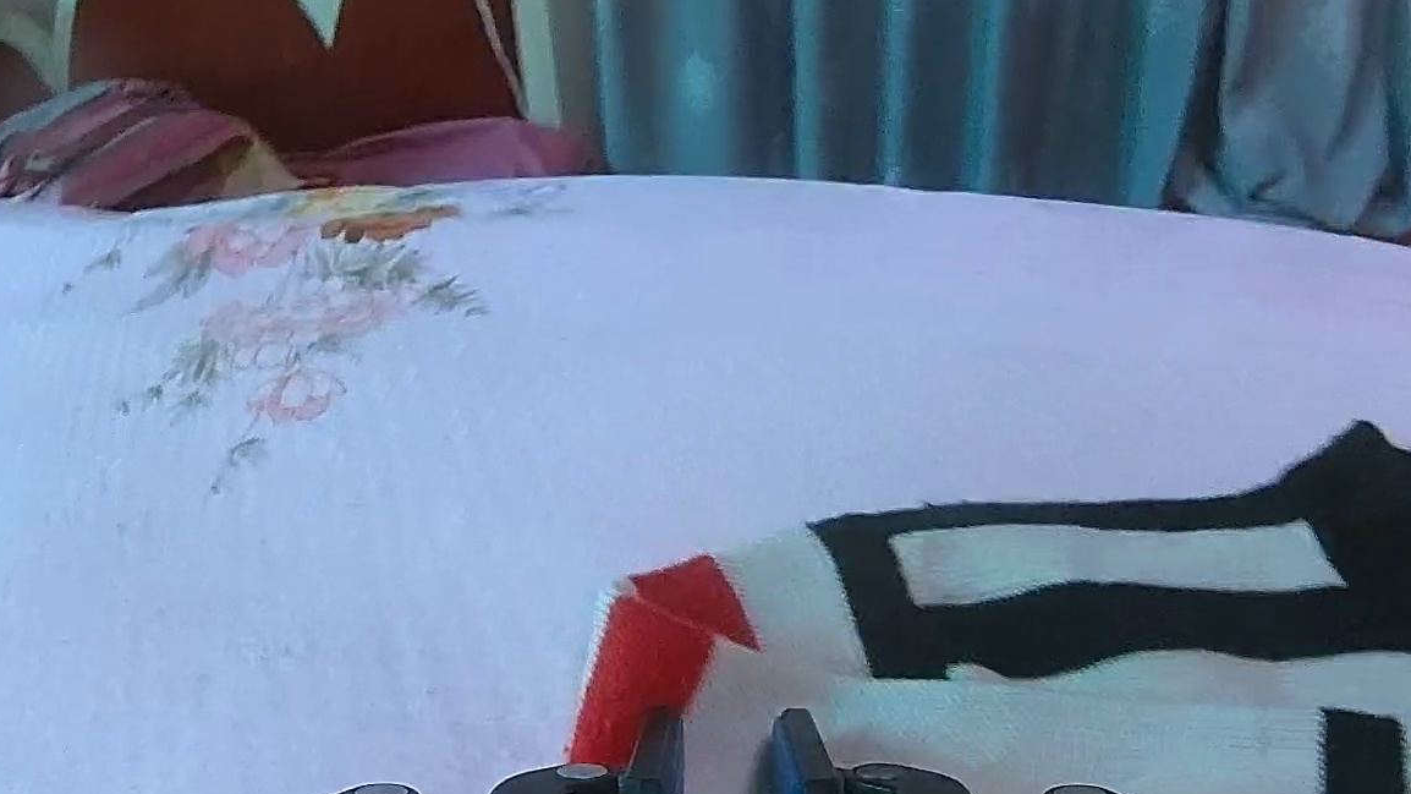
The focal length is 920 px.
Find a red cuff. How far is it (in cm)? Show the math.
Position in the image: (654, 646)
Edge pixels: (604, 618), (685, 710)
Span in the image = sqrt((685 - 604)^2 + (710 - 618)^2) = 123 px
True span: about 1.9 cm
Depth = focal length * true span / span in the image = 920 * 1.9 / 123 = 14.2 cm
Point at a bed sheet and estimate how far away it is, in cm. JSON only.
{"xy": [239, 584], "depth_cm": 20.1}
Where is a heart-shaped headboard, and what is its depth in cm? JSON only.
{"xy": [286, 20], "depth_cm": 126.7}
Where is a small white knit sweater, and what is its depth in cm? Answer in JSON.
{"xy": [1157, 766], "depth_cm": 14.3}
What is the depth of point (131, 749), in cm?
16.3
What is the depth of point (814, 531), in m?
0.192
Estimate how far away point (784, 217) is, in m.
0.345
